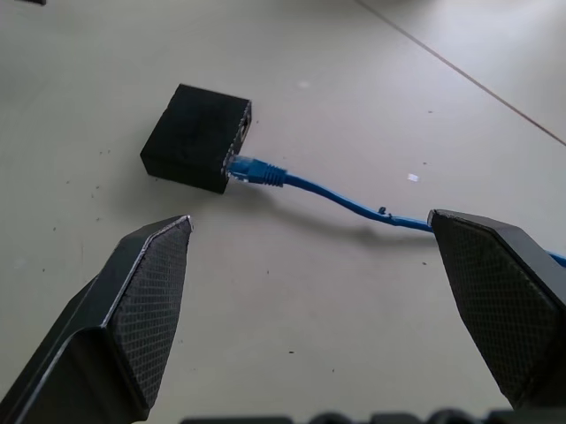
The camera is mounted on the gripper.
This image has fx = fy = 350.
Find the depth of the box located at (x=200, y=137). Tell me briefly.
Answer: Maybe 18.3 centimeters.
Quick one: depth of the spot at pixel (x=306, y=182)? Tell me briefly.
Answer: That's 18.4 centimeters.
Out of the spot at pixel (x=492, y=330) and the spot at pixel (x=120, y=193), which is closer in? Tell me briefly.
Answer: The spot at pixel (x=492, y=330) is the nearer one.
